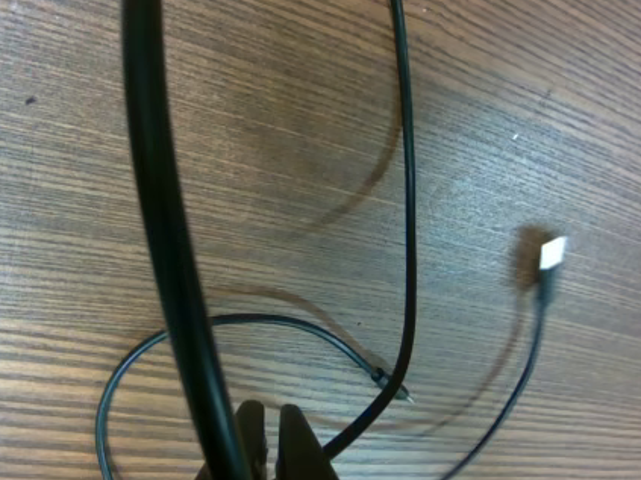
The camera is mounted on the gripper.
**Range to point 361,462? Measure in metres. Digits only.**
0.244

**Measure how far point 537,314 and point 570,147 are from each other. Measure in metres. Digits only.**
0.081

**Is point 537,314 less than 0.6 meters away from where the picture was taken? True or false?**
true

